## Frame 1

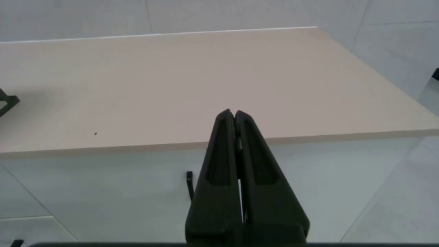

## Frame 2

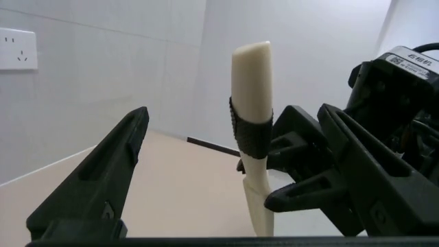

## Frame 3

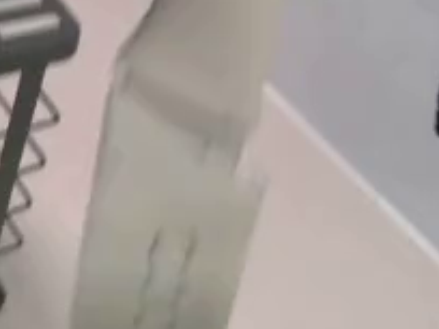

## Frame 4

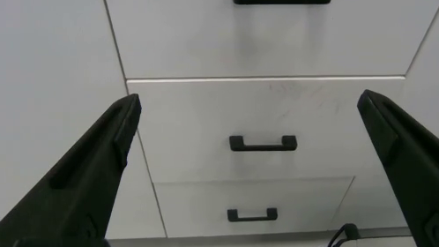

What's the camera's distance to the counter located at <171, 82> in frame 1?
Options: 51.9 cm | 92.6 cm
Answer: 51.9 cm
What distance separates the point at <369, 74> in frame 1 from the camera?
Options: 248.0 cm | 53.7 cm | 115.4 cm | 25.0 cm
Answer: 53.7 cm
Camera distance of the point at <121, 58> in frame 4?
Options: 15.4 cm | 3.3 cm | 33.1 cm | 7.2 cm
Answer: 33.1 cm
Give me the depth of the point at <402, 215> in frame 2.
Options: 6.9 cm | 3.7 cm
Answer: 6.9 cm
